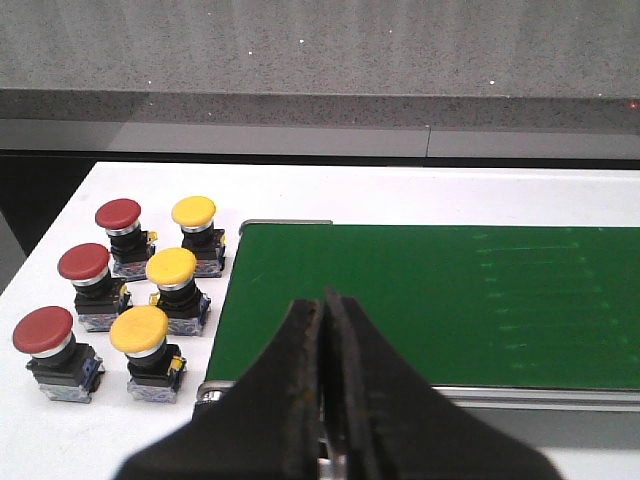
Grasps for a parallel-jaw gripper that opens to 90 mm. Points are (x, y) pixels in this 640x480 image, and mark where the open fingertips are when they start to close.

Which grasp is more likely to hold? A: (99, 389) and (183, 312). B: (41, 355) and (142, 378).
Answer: A

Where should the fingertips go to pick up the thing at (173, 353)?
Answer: [[106, 373], [189, 334]]

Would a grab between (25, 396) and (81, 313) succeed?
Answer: Yes

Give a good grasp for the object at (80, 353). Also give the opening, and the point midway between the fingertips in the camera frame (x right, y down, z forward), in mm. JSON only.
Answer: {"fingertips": [[13, 378], [98, 327]], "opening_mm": 61, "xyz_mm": [-190, 97, 357]}

